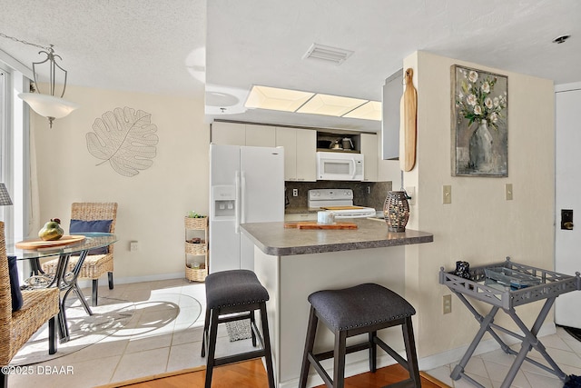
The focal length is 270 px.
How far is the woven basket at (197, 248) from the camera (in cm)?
340.0
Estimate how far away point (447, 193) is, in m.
1.829
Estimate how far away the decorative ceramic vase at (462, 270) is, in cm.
174.0
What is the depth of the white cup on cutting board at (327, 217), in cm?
191.9
